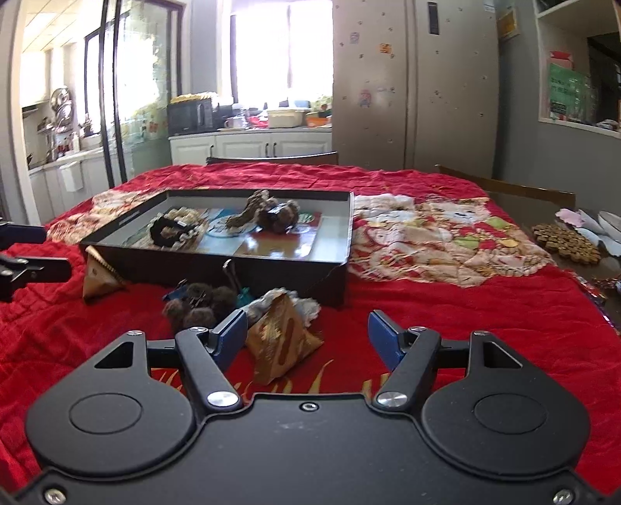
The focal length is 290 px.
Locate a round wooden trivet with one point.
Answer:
[565, 242]

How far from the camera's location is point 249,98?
7.396 ft

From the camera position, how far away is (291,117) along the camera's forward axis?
1.948 m

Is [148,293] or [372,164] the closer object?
[148,293]

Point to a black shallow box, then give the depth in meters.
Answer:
[240,269], 0.239 meters

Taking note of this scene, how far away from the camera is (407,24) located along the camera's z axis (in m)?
1.099

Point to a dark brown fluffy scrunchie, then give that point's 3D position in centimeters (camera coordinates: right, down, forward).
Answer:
(198, 303), at (-8.5, 4.5, 20.7)

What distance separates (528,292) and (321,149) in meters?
1.758

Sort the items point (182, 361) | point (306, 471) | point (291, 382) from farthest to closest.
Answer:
point (291, 382), point (182, 361), point (306, 471)

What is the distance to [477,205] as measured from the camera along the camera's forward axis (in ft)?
1.533

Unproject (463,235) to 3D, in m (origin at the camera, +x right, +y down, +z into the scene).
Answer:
(0.215, -0.012, 0.361)

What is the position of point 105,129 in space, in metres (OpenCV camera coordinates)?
(-1.402, -0.791, 1.512)

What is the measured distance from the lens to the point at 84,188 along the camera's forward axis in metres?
2.277

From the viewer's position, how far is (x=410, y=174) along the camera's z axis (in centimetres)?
67.0

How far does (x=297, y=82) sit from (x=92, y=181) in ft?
7.031

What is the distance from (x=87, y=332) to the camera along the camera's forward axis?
19.1cm

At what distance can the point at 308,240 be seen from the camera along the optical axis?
347mm

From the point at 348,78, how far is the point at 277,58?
112.4cm

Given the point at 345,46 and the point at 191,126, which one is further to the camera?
the point at 191,126

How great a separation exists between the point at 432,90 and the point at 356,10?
585 millimetres
